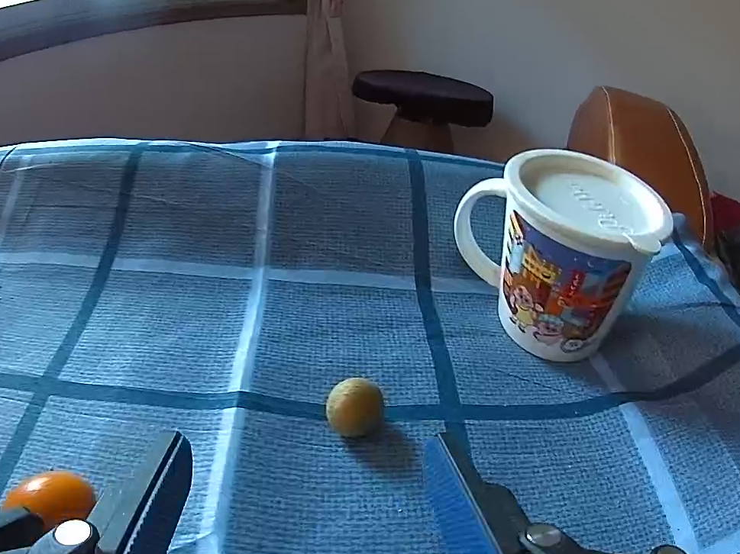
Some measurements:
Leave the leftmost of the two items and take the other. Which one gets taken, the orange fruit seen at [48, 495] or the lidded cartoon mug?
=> the lidded cartoon mug
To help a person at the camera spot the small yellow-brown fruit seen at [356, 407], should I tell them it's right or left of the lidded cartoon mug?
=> left
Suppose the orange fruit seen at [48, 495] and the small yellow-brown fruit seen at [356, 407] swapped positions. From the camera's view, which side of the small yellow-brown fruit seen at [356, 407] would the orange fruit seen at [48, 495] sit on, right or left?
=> right
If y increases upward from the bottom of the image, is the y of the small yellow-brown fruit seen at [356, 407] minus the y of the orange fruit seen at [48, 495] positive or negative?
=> positive
